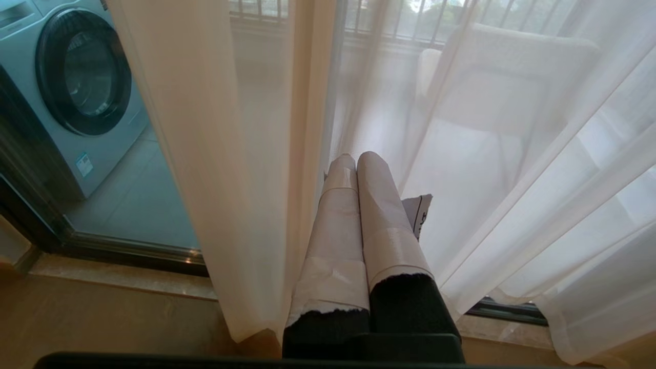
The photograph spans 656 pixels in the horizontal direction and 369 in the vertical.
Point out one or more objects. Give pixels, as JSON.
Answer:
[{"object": "curtains", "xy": [231, 153]}, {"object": "washing machine", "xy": [77, 87]}]

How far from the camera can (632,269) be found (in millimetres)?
803
